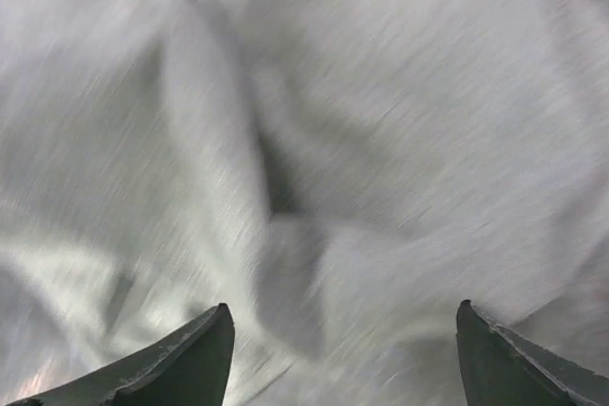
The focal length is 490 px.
How distant is the cloth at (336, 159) from the gripper fingertips? Roughly is fine. Reply in plain English.
=> 5 inches from the fingertips.
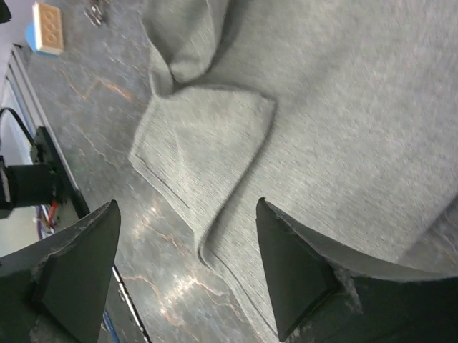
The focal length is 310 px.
How distant is the cloth at (366, 71) from the gripper fingertips? Roughly is fine. Reply in plain English.
=> 5 inches from the fingertips.
